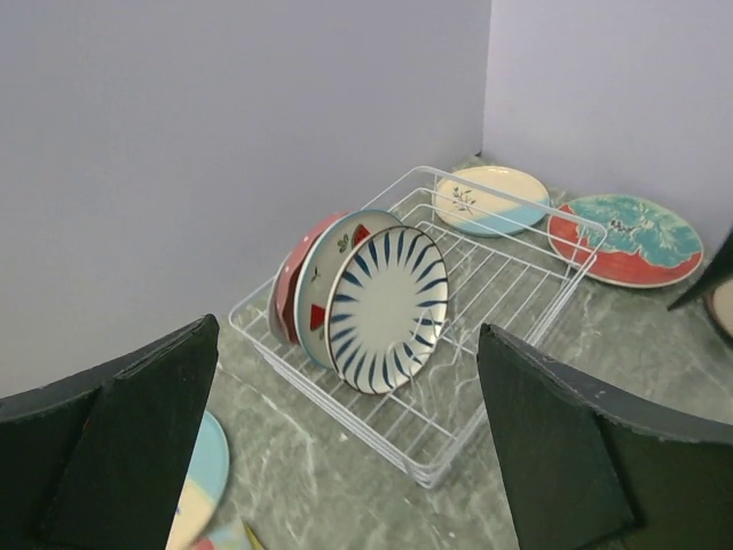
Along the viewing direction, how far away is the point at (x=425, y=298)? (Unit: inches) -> It's roughly 22.9 inches from the lens.
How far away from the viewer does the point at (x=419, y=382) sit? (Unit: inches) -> 22.8 inches or so.
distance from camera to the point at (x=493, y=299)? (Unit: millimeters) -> Around 662 millimeters.
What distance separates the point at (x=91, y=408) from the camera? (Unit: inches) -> The point at (x=91, y=408) sits about 3.2 inches away.
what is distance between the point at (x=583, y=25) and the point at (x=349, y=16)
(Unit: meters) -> About 0.365 meters.
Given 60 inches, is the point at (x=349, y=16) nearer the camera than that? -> yes
